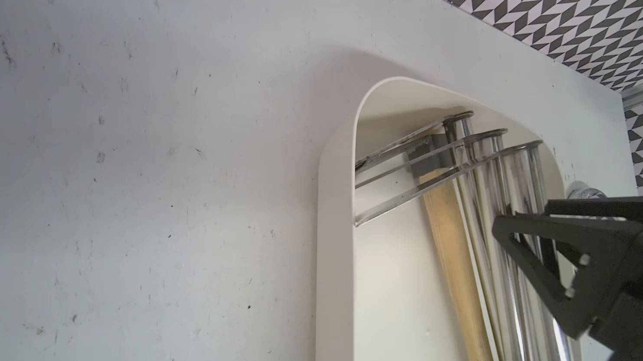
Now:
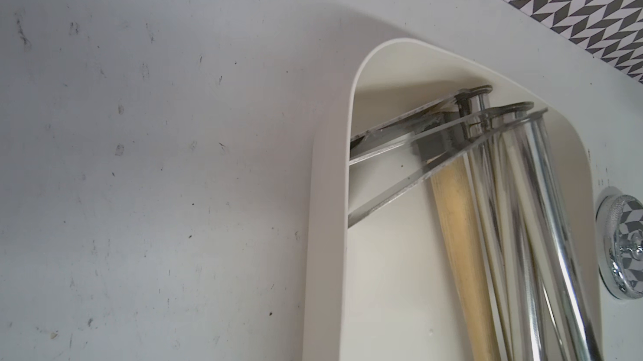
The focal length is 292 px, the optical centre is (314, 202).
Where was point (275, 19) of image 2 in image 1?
[247, 34]
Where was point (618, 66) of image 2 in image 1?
[579, 69]
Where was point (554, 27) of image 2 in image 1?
[516, 34]
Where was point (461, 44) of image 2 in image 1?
[427, 53]
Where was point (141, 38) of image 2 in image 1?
[120, 55]
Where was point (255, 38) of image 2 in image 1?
[229, 52]
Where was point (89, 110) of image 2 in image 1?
[71, 121]
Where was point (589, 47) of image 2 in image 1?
[550, 53]
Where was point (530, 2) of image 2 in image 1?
[490, 12]
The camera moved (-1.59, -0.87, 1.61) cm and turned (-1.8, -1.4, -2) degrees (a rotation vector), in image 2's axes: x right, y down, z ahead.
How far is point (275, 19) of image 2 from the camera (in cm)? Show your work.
Same point in image 1: (247, 34)
Lens distortion: small, but non-square pixels can throw off triangulation
Estimated depth ≈ 24.0 cm
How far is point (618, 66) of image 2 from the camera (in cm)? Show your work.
Same point in image 1: (579, 69)
Lens distortion: small, but non-square pixels can throw off triangulation
Estimated depth ≈ 53.0 cm
